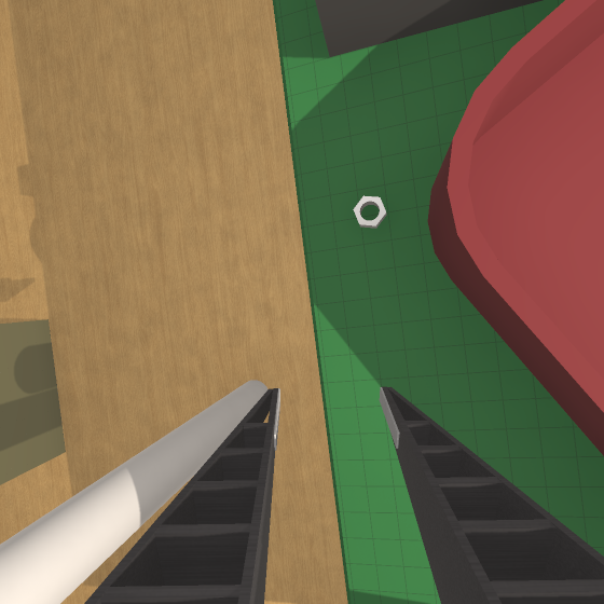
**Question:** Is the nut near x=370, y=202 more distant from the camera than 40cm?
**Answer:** No

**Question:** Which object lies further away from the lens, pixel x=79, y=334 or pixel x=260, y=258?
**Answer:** Pixel x=79, y=334

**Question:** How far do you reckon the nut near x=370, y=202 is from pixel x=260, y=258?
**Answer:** 87.4cm

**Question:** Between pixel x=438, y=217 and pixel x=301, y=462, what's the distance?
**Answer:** 100.7cm

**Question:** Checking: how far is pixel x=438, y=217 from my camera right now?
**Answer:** 13.2cm

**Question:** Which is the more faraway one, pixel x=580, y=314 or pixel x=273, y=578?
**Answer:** Pixel x=273, y=578

